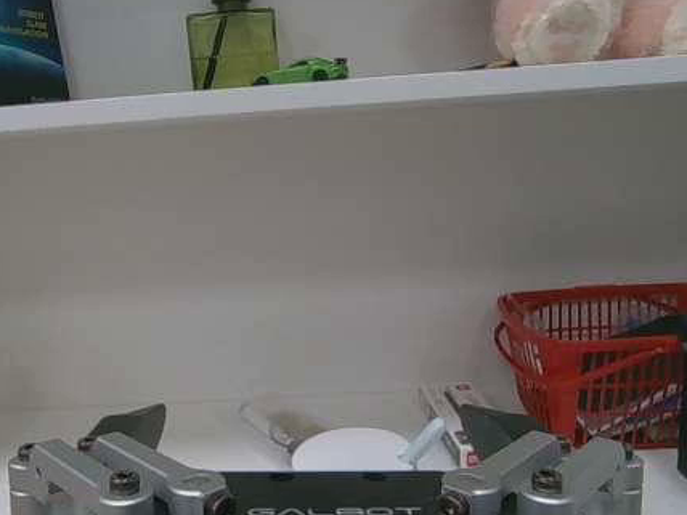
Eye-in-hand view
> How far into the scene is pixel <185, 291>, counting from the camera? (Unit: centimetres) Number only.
72.1
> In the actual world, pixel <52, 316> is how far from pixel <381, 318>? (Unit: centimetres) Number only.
38.8
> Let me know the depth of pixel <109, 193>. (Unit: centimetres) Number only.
69.4
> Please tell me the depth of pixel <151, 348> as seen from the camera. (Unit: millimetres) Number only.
732
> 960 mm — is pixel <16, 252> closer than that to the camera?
yes
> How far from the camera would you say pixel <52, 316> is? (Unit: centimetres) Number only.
71.8
